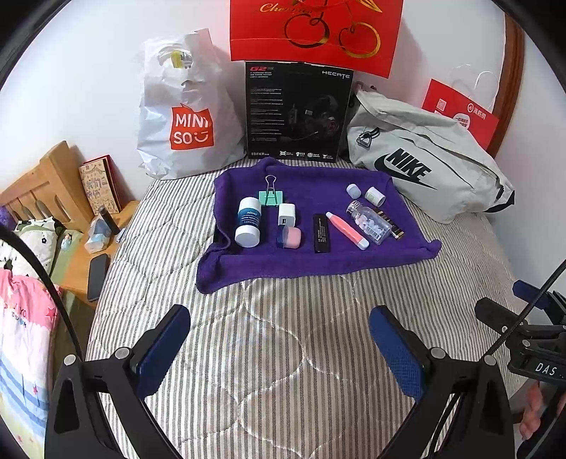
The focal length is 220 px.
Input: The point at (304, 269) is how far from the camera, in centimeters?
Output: about 28.8 cm
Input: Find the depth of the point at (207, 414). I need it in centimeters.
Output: about 18.3 cm
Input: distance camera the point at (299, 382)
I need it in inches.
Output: about 8.4 in
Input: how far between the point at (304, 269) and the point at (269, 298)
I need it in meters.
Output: about 0.061 m
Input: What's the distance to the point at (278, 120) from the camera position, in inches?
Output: about 15.8 in
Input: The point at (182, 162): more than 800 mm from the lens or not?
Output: no
